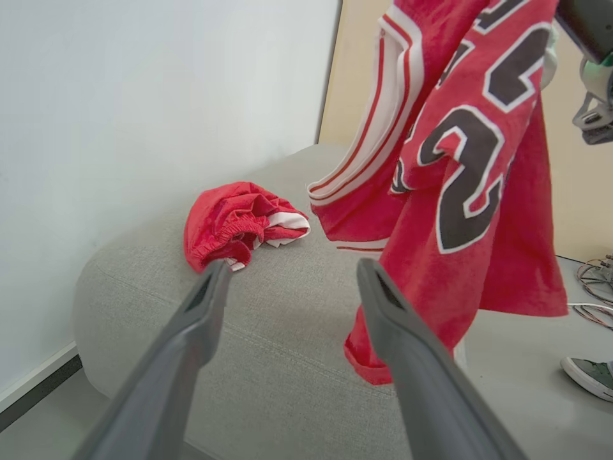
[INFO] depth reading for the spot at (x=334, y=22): 1364 mm
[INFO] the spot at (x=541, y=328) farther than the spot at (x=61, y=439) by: 494 mm
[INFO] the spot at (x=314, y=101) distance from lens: 1429 mm
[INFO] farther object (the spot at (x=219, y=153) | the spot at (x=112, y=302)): The spot at (x=219, y=153)
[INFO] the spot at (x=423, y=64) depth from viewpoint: 188 mm
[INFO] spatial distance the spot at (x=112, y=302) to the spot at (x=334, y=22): 1452 mm
